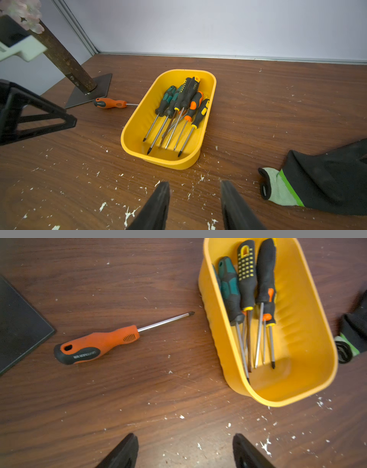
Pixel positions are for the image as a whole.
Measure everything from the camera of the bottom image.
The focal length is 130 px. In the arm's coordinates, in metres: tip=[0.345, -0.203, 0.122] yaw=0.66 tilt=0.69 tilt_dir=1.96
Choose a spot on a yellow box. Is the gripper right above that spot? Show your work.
Yellow box: pixel (223, 336)
Going straight down, the gripper lands at: (169, 411)
Gap right in the image ≈ 0.065 m
Gap up in the image ≈ 0.097 m
Image right, in the arm's axes = (cos(yaw), sin(yaw)) = (cos(0.66), sin(0.66)) = (0.790, 0.613)
Image up, in the arm's axes = (-sin(yaw), cos(yaw)) = (-0.613, 0.790)
Move = gap right × image right + gap up × image up = 0.065 × (0.790, 0.613) + 0.097 × (-0.613, 0.790) = (-0.008, 0.116) m
Goal = tip + move = (0.345, -0.203) + (-0.008, 0.116) = (0.337, -0.087) m
Length of the move = √((-0.008)² + 0.116²) = 0.116 m
Lined up (within 0.02 m)? 0.116 ≥ 0.02, so no
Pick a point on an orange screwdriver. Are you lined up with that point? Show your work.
Orange screwdriver: pixel (99, 343)
Going straight down, the gripper lands at: (169, 411)
Gap right in the image ≈ -0.094 m
Gap up in the image ≈ 0.084 m
Image right, in the arm's axes = (cos(yaw), sin(yaw)) = (cos(0.66), sin(0.66)) = (0.790, 0.613)
Image up, in the arm's axes = (-sin(yaw), cos(yaw)) = (-0.613, 0.790)
Move = gap right × image right + gap up × image up = -0.094 × (0.790, 0.613) + 0.084 × (-0.613, 0.790) = (-0.126, 0.009) m
Goal = tip + move = (0.345, -0.203) + (-0.126, 0.009) = (0.219, -0.194) m
Length of the move = √((-0.126)² + 0.009²) = 0.126 m
Lined up (within 0.02 m)? 0.126 ≥ 0.02, so no
